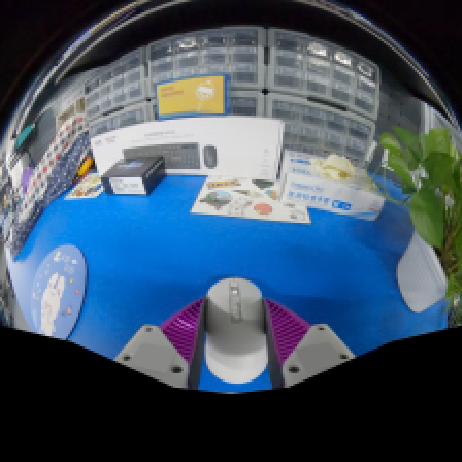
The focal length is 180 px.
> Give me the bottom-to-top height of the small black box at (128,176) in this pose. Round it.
It stands 5 centimeters high.
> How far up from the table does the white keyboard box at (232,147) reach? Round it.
It stands 13 centimeters high.
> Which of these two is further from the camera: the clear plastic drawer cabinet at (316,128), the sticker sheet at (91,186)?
The sticker sheet, it's more distant.
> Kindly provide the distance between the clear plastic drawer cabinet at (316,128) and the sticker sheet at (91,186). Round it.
That's roughly 63 centimeters.
